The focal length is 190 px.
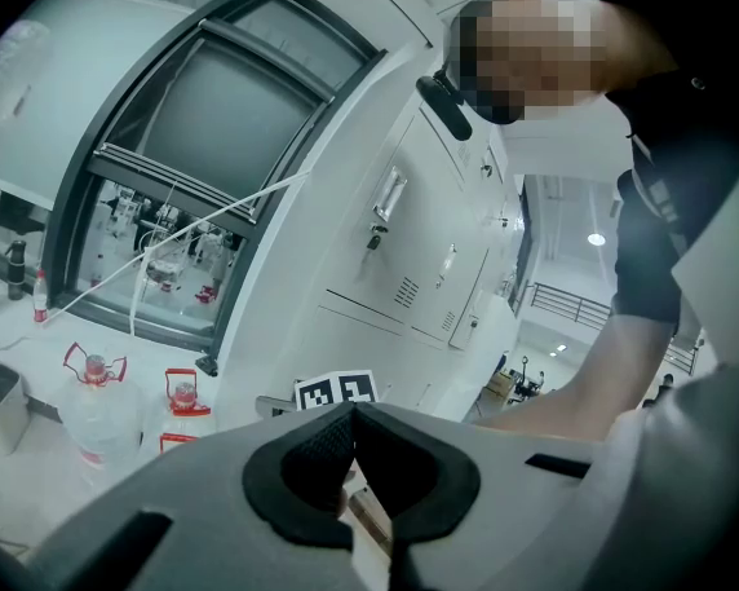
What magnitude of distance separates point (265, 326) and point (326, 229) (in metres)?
0.247

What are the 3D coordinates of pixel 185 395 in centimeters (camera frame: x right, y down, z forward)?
(-52.2, 28.4, 37.6)

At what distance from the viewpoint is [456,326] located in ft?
2.391

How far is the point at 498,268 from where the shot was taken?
34.98 inches

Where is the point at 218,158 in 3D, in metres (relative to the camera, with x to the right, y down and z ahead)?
(-0.700, -0.674, 0.667)

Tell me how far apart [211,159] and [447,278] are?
1.148 metres

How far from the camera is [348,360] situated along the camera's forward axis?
0.407m

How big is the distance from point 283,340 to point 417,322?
0.365m

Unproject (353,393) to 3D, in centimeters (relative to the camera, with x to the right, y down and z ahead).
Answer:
(-1.8, 11.5, 21.1)

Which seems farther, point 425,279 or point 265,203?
point 265,203

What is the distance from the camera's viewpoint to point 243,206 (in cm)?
73.5

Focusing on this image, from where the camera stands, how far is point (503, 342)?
1107 millimetres

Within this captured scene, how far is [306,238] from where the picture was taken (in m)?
0.382

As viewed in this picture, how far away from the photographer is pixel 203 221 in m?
0.460

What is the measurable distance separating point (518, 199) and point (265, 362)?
1388 mm

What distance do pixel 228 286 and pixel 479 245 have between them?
1.134 metres

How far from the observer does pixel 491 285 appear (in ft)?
2.901

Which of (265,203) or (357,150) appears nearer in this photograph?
(357,150)

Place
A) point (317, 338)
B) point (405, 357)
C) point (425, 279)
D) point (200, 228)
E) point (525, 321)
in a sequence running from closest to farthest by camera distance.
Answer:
point (317, 338)
point (425, 279)
point (405, 357)
point (200, 228)
point (525, 321)

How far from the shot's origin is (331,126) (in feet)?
2.415

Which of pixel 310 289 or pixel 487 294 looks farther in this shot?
pixel 487 294

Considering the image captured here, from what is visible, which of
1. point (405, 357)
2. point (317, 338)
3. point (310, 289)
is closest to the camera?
point (310, 289)

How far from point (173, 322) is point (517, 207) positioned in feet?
6.493
